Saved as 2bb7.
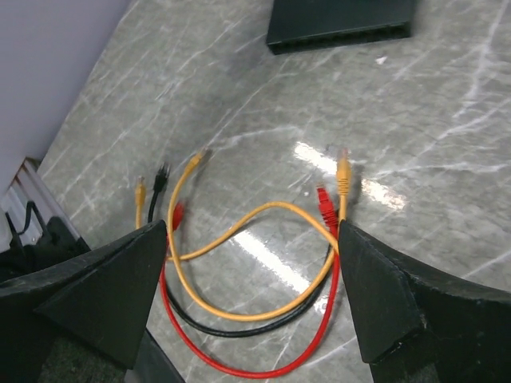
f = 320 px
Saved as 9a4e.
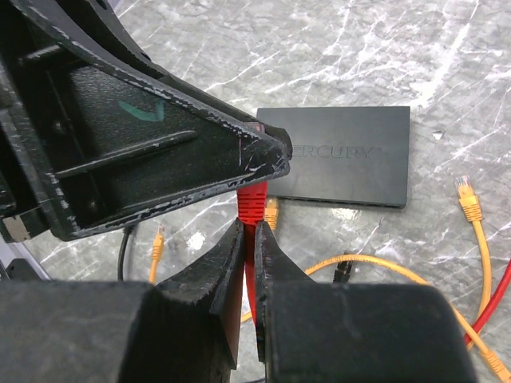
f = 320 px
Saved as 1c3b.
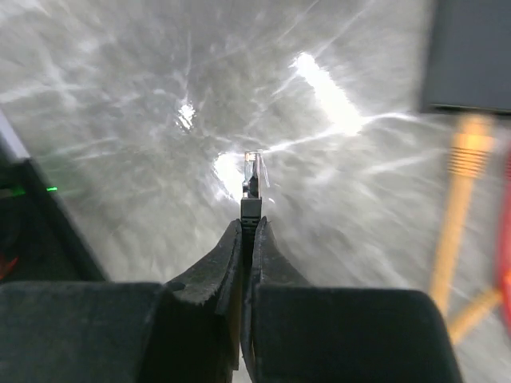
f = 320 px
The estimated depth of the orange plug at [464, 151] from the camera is 16.2 cm.
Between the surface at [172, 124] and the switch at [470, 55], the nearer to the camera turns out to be the switch at [470, 55].
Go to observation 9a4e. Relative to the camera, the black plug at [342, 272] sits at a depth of 30.5 cm.
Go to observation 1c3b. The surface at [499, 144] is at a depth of 17.4 cm.
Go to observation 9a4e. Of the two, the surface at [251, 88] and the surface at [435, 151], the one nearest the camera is the surface at [435, 151].
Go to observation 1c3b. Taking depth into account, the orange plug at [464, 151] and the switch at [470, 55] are 4.7 cm apart.
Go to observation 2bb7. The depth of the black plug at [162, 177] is 43.1 cm.
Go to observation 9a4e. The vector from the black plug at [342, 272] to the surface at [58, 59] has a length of 27.7 cm.
